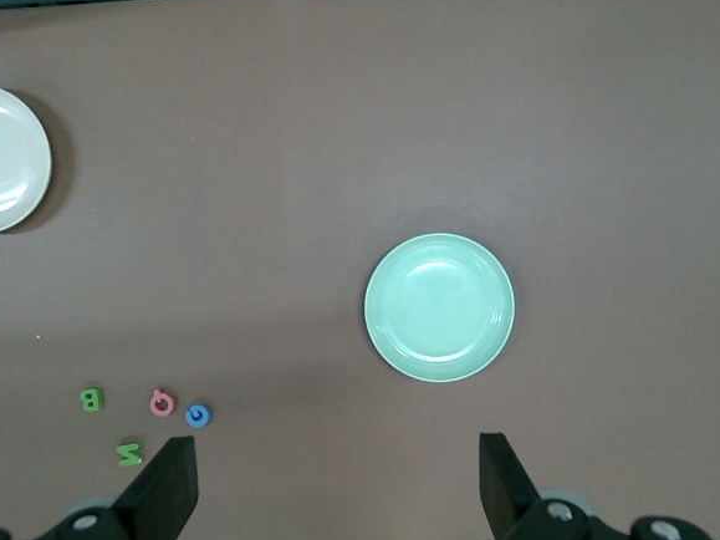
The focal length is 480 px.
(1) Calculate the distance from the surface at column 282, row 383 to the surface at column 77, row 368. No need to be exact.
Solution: Approx. 11 inches.
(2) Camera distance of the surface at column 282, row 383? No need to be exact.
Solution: Approx. 26 inches.
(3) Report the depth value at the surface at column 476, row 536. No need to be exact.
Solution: Approx. 26 inches.
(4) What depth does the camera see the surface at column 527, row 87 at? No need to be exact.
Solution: Approx. 25 inches.
